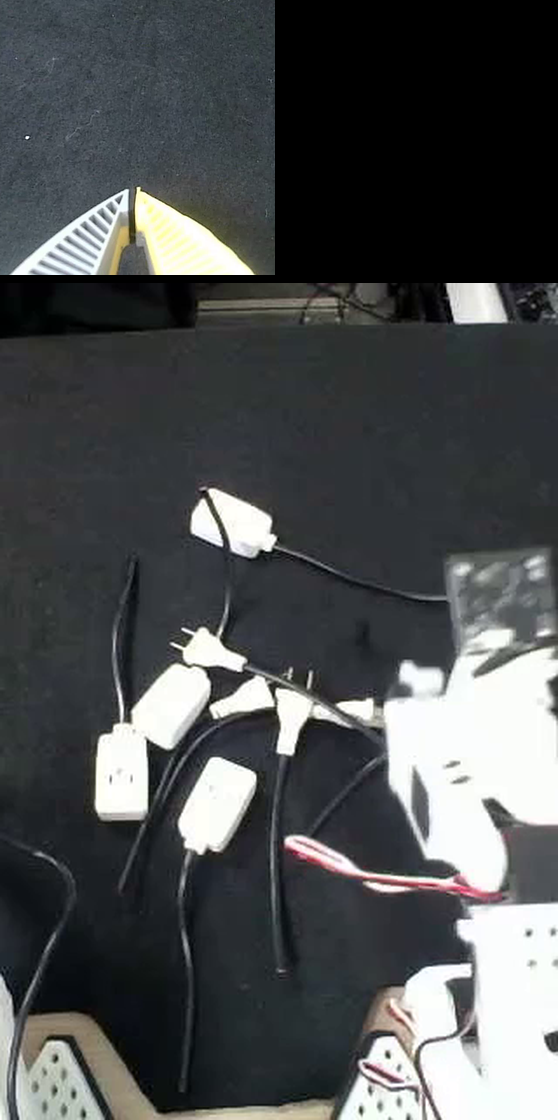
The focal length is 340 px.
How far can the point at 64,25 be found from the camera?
203 millimetres

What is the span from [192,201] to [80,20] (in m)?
0.125

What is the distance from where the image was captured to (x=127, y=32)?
199 millimetres

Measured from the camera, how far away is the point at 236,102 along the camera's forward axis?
0.582 feet

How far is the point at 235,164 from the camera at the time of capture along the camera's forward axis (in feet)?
0.539

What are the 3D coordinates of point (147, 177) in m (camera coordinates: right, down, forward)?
(0.005, 0.019, 0.164)

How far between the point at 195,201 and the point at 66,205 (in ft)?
0.200

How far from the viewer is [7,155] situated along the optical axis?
172mm

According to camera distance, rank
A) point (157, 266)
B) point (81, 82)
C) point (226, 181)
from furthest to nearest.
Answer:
point (81, 82) > point (226, 181) > point (157, 266)

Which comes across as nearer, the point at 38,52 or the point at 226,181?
the point at 226,181

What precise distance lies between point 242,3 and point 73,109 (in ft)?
0.413

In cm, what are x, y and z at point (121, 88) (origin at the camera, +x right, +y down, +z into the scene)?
(-0.8, -2.6, 18.4)

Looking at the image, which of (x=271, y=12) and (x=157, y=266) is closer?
(x=157, y=266)

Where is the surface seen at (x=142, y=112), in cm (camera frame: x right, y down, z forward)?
(0.3, -1.3, 17.7)

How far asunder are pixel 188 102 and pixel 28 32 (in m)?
0.101

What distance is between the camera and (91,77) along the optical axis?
187 mm

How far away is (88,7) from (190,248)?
0.539ft

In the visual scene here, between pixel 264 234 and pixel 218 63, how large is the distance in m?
0.094

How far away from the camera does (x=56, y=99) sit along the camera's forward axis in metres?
0.183

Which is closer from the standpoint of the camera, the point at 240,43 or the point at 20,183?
the point at 20,183

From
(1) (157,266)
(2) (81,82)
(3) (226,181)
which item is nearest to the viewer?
(1) (157,266)

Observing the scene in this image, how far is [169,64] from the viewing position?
0.188 meters

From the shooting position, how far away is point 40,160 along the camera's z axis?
170mm
